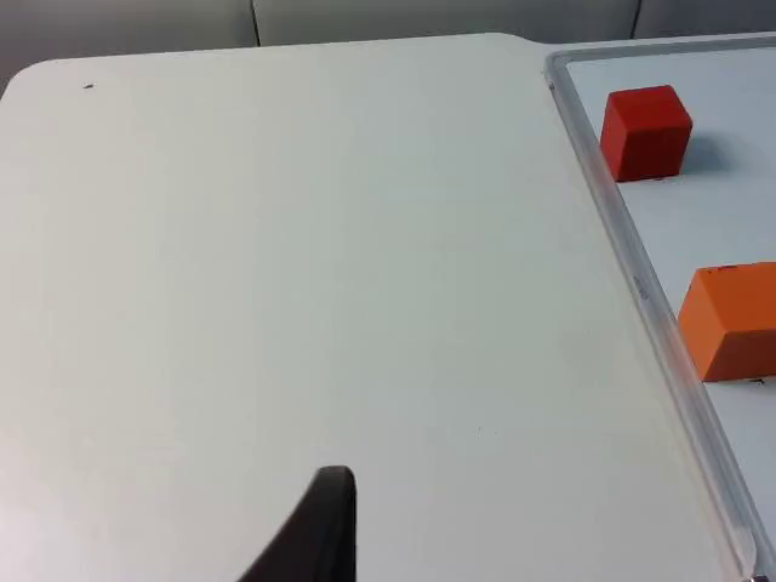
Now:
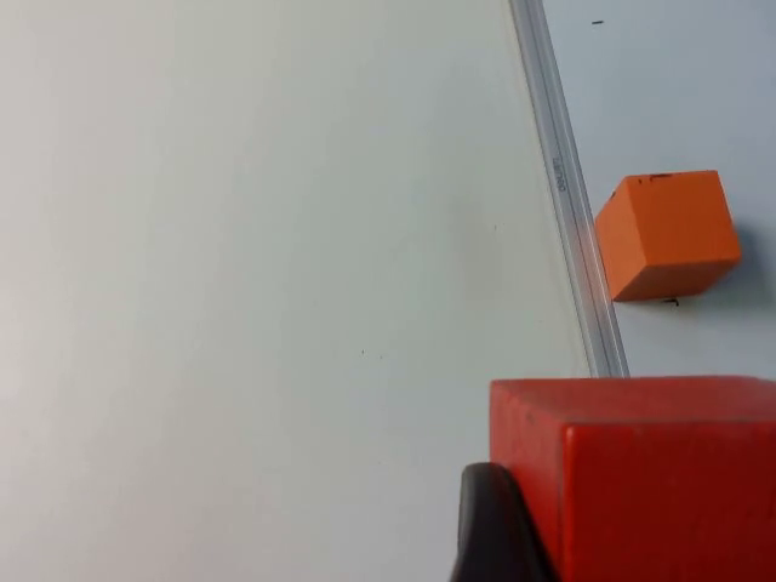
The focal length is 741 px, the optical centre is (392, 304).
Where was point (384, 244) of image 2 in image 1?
[493, 342]
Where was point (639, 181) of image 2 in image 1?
[709, 271]
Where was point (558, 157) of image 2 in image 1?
[637, 274]
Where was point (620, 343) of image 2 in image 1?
[715, 416]
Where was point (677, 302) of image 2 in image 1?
[762, 381]
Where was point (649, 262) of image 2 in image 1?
[727, 330]
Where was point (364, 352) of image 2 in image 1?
[481, 426]
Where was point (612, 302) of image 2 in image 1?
[703, 383]
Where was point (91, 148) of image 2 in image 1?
[256, 281]
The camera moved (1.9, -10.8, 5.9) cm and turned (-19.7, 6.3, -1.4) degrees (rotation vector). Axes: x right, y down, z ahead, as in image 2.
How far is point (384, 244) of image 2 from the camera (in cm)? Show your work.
Same point in image 1: (493, 342)
Lens distortion: small
Corrected for the turn = (493, 342) rotated by (19.7, -6.3, 1.4) degrees = (415, 83)
Shift in y = 83 - 244 = -161 px
Pixels from centre = 83 - 304 = -221 px
Depth = (focal length * move down - pixels from centre * move ahead) / shift = (741 * (-10.8) - (-221) * 5.9) / (-161) = (-8002.8 - (-1303.9)) / (-161) = -6698.9 / (-161) = 41.6 cm
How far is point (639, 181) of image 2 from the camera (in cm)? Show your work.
Same point in image 1: (709, 271)
Lens distortion: small
Corrected for the turn = (709, 271) rotated by (19.7, -6.3, 1.4) degrees = (640, 15)
Shift in y = 15 - 181 = -166 px
Pixels from centre = 15 - 304 = -289 px
Depth = (focal length * move down - pixels from centre * move ahead) / shift = (741 * (-10.8) - (-289) * 5.9) / (-166) = (-8002.8 - (-1705.1)) / (-166) = -6297.7 / (-166) = 37.9 cm
